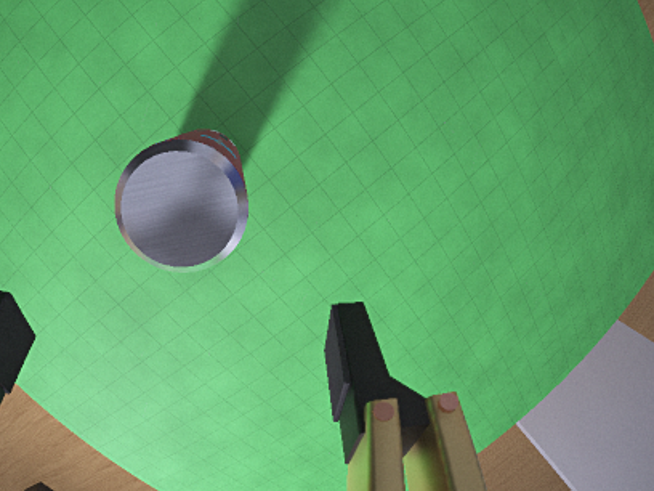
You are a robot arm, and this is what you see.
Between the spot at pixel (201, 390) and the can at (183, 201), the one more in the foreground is the can at (183, 201).
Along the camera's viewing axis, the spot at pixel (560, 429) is 94 centimetres out.
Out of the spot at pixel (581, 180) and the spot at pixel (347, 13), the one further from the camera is the spot at pixel (581, 180).
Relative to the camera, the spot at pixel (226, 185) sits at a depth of 13 centimetres.
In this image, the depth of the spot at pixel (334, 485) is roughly 41 centimetres.
